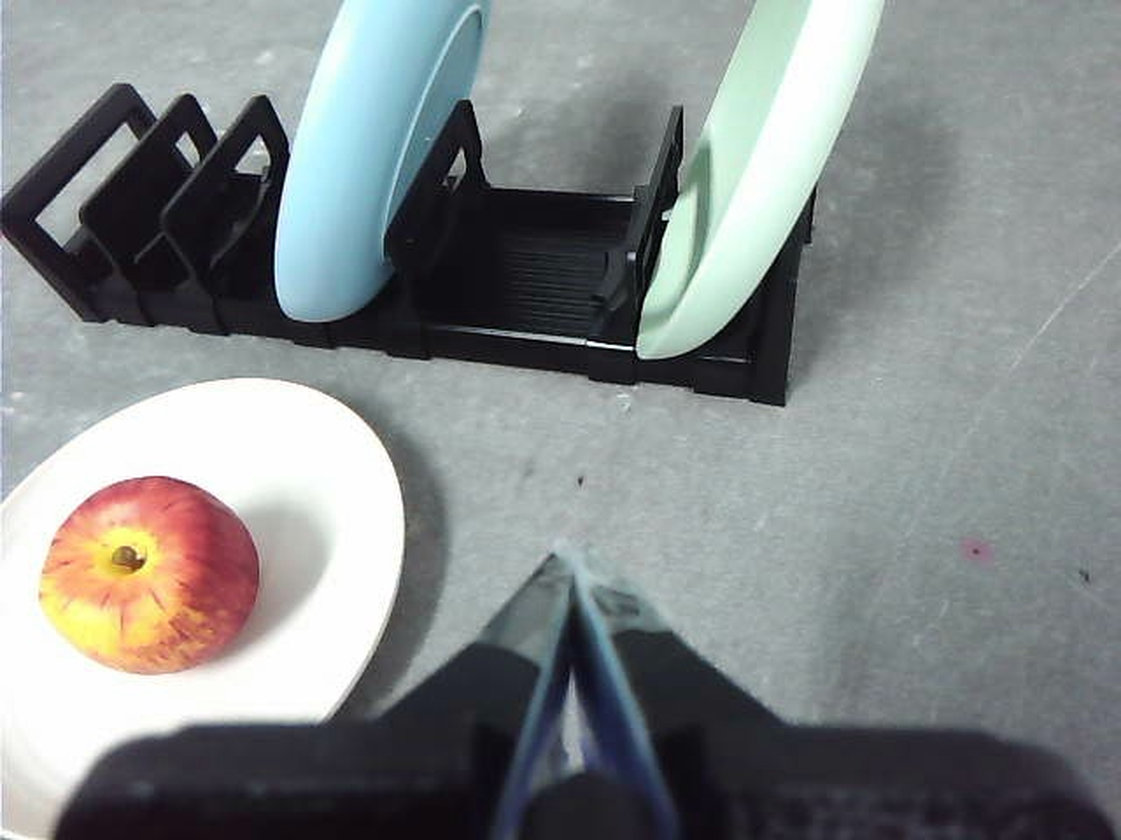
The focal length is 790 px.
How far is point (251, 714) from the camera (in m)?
0.306
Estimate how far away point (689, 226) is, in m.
0.401
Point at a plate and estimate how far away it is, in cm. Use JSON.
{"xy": [305, 473], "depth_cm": 36.5}
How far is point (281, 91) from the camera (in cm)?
59.0
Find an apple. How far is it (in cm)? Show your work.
Pixel: (149, 578)
Opposite edges: (67, 520), (236, 633)
Span in the image = sqrt((236 - 67)^2 + (633 - 520)^2) = 203 px
True span ≈ 7.3 cm
Distance = focal length * true span / span in the image = 790 * 7.3 / 203 = 28.4 cm
